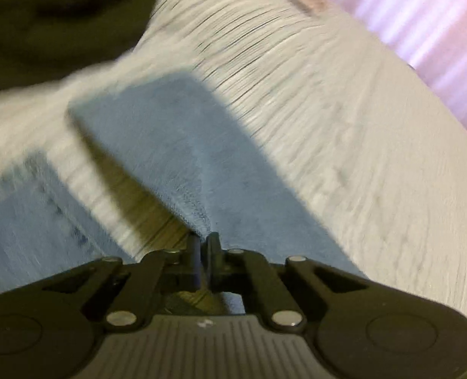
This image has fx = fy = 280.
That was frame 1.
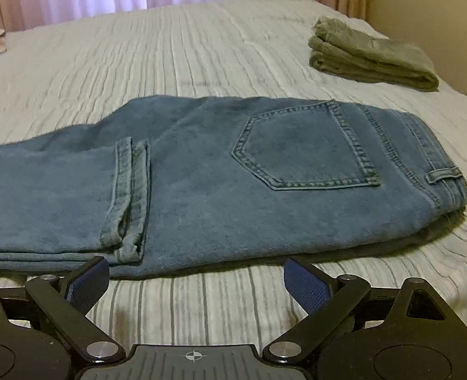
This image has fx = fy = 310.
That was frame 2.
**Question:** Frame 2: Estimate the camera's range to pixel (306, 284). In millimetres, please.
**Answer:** It's 109 millimetres away.

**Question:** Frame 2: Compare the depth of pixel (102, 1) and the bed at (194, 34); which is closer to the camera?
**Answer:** The bed at (194, 34).

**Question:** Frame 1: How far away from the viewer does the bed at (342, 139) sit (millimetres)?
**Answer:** Around 375 millimetres.

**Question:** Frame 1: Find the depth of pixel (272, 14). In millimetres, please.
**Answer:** It's roughly 378 millimetres from the lens.

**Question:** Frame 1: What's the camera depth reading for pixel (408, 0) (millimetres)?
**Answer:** Depth: 1007 millimetres.

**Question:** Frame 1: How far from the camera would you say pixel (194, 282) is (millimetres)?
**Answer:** The depth is 96 millimetres.

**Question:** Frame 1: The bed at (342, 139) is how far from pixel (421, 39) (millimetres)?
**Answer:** About 1309 millimetres apart.

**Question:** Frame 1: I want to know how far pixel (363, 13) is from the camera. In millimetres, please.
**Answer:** 1193 millimetres from the camera.

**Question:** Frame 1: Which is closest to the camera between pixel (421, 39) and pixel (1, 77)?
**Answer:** Pixel (1, 77), it seems.

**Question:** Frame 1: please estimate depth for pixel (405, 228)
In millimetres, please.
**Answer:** 342 millimetres or so.

